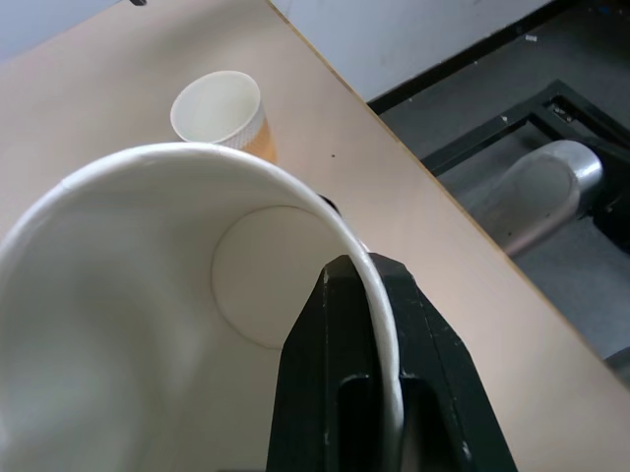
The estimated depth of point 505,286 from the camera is 282 mm.
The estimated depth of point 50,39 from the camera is 548 mm.
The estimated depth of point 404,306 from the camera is 66 mm.
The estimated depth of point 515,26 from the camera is 1156 mm.
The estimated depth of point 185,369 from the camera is 120 mm.
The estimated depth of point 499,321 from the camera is 274 mm.
